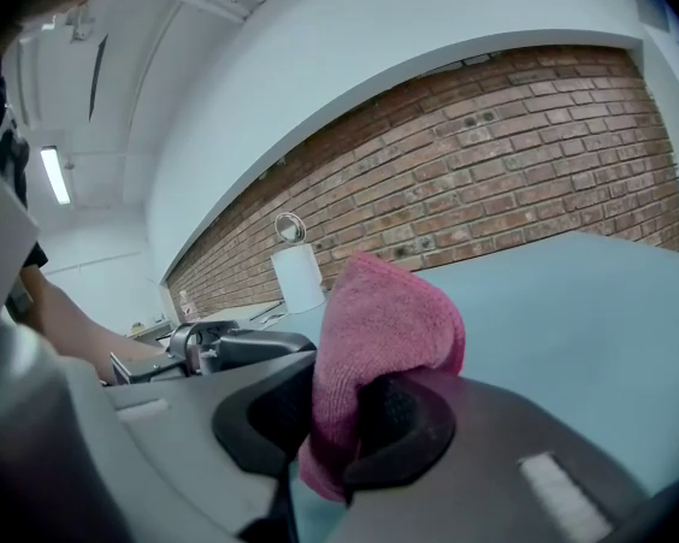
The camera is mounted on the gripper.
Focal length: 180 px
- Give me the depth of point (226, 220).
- 43.8in
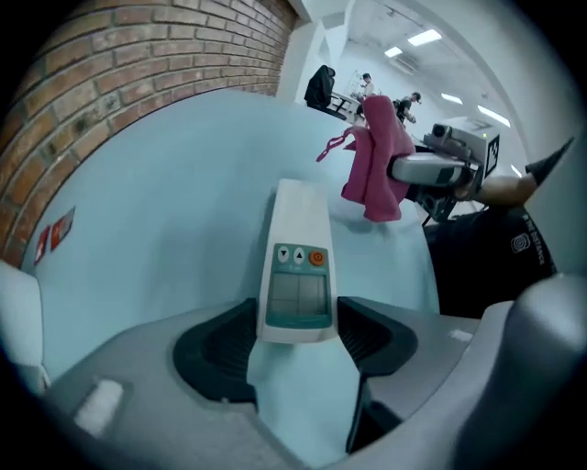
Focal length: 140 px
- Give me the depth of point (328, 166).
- 9.0in
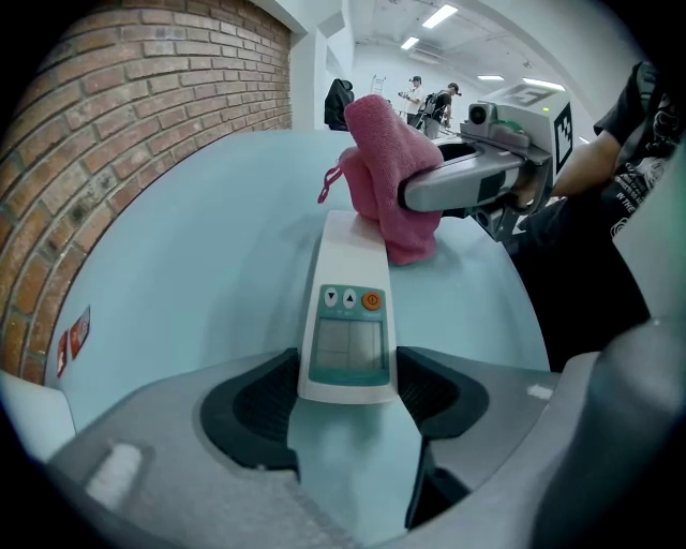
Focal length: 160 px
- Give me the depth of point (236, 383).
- 1.9in
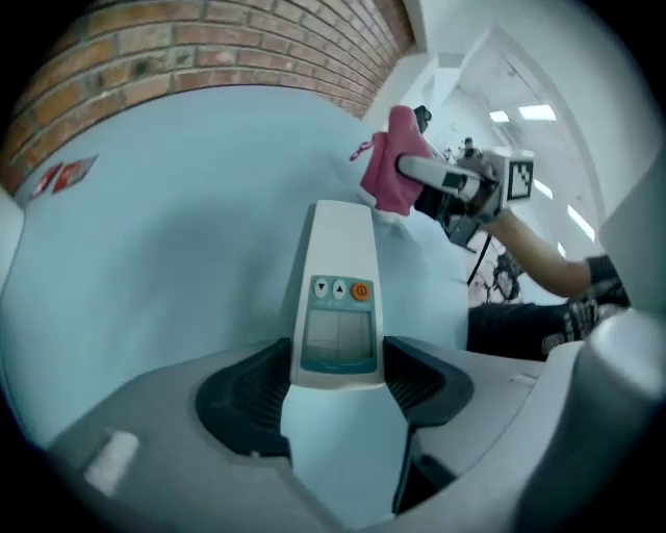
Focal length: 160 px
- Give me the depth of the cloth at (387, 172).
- 6.6in
